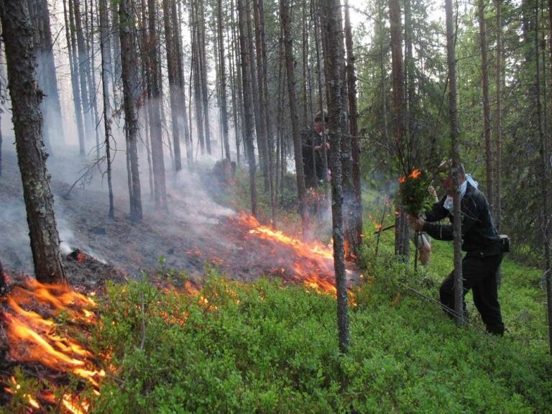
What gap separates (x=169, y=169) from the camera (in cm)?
2077

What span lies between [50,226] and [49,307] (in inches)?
41.5

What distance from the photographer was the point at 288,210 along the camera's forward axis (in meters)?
17.2

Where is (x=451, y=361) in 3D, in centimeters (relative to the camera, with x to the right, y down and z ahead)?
(240, 210, 526)

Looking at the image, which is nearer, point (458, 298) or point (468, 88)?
point (458, 298)

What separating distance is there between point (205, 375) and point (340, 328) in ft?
5.82

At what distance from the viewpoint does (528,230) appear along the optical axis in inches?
451

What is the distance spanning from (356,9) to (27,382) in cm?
506

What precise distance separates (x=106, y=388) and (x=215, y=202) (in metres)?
12.8

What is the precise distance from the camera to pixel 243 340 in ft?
15.7

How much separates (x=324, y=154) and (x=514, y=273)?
9042mm

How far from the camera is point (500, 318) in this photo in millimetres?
6887

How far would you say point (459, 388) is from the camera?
4.48 m

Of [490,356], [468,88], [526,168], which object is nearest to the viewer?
[490,356]

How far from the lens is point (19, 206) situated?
921cm

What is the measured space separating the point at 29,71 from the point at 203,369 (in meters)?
4.25

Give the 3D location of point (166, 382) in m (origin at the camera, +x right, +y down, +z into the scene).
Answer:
(-1.15, 1.84, 4.05)

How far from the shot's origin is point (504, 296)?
11.9 meters

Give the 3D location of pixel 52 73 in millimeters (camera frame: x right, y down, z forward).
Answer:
(-10954, -6523, 18859)

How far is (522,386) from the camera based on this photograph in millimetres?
5145

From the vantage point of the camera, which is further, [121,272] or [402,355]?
[121,272]

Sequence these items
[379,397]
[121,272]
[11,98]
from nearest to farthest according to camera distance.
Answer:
1. [379,397]
2. [11,98]
3. [121,272]

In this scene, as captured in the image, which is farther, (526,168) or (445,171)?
(526,168)
